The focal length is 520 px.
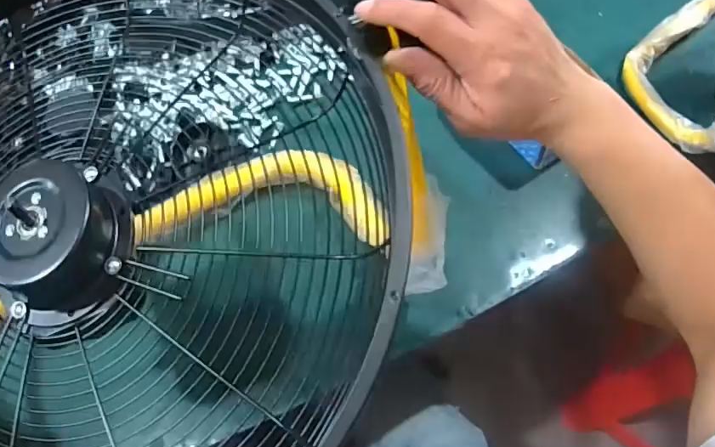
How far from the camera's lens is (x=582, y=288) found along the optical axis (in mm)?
1136

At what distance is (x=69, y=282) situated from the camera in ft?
0.930

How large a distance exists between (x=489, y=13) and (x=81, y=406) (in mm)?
310

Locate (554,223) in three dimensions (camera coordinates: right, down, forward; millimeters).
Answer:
(203, -2, 513)

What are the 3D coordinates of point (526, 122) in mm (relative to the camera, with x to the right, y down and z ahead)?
(95, -57, 280)

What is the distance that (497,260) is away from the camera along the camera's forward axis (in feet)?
1.648

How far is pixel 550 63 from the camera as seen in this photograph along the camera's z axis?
10.70 inches

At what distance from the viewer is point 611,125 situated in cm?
28.5

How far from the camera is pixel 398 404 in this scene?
1127 millimetres

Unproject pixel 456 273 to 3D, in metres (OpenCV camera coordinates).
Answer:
(0.095, 0.048, 0.499)

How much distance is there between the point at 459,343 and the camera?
1.191m

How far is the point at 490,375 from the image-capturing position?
115.8 centimetres

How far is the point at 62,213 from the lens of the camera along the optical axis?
10.61 inches
